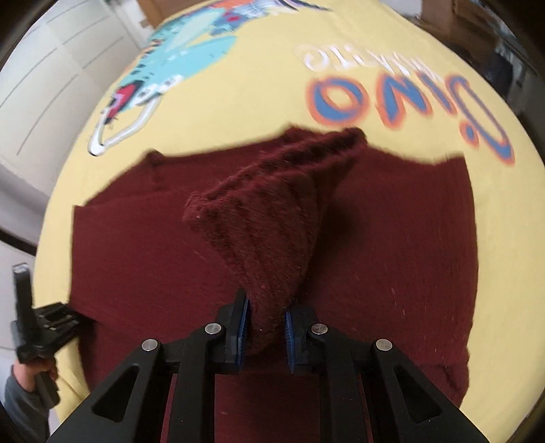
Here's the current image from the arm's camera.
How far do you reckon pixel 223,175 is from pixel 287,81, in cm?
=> roughly 16.5 centimetres
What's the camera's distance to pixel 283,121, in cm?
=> roughly 19.6 centimetres
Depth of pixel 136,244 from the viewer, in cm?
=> roughly 18.3 centimetres
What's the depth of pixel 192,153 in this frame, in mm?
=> roughly 200 millimetres
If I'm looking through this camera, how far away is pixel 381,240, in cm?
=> roughly 13.2 centimetres
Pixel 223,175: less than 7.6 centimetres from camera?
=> no
